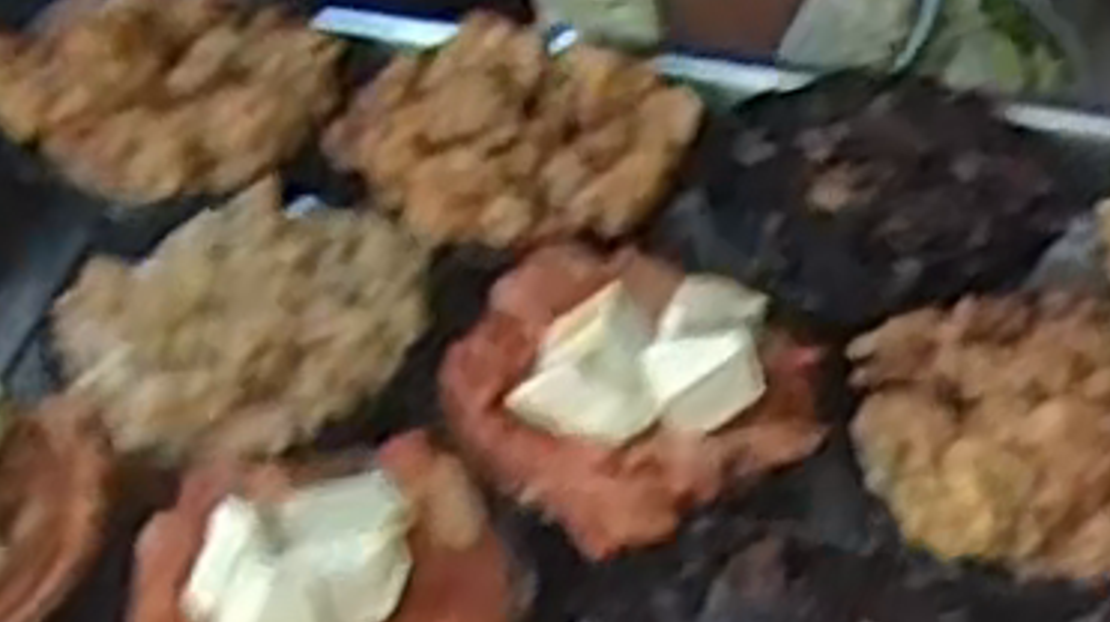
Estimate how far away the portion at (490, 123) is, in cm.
73.3
